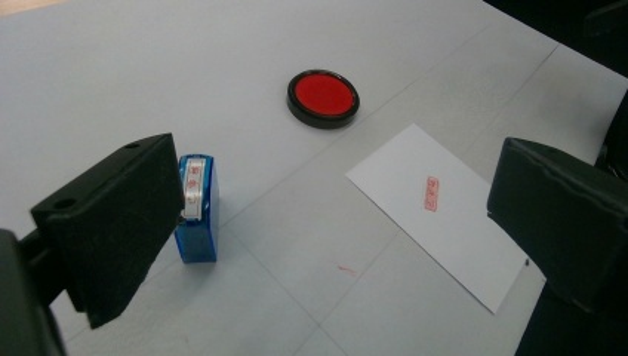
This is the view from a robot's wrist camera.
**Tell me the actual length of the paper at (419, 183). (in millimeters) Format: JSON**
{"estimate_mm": 147}

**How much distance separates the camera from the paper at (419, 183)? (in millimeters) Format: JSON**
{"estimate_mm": 279}

